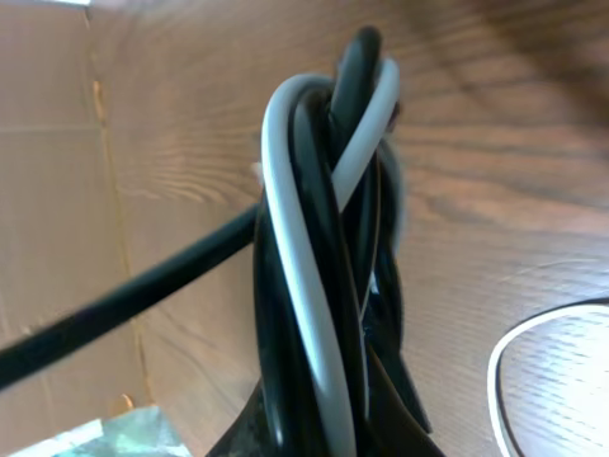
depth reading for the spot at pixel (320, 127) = 8.1cm
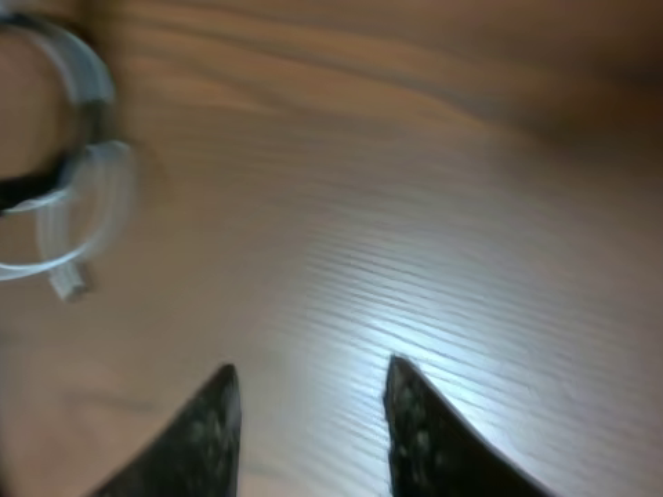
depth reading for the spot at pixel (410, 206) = 16.4cm
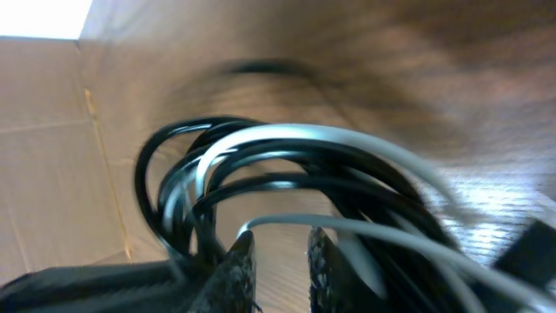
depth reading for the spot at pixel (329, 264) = 6.9cm
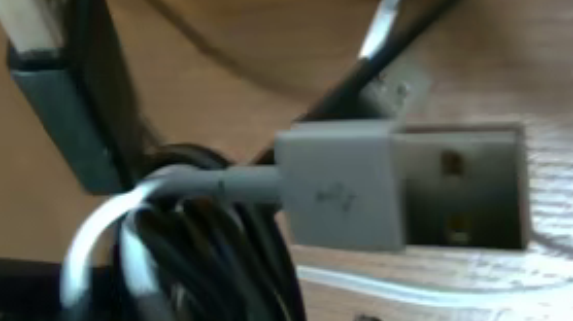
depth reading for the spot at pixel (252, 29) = 23.6cm
